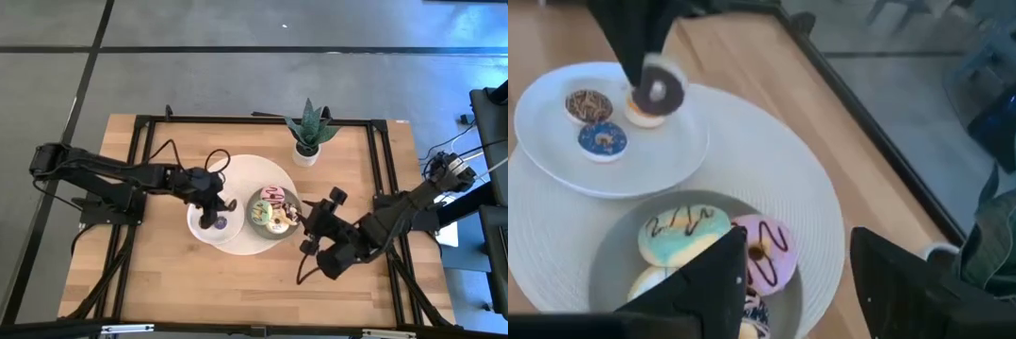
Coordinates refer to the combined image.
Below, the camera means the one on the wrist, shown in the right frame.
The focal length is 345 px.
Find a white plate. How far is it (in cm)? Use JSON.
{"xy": [563, 160], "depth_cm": 34.2}
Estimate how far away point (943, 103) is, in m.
2.778
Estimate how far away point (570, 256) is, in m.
0.298
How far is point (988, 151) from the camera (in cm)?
258.1
